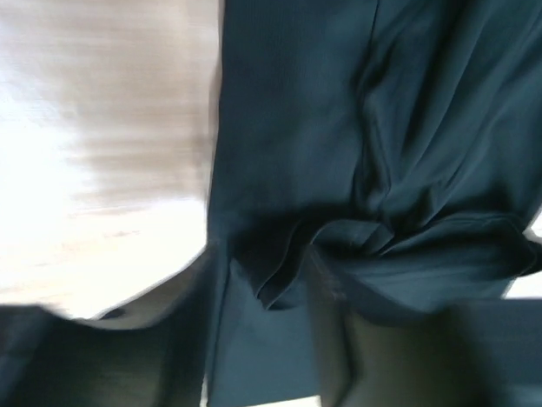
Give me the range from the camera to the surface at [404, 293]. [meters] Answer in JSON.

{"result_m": 0.221}

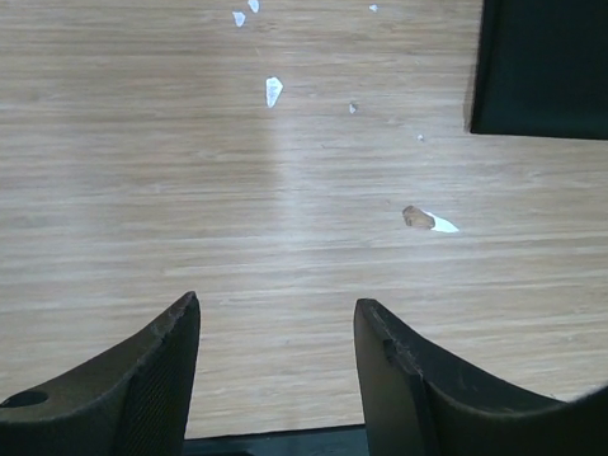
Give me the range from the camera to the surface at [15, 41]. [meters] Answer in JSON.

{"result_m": 0.255}

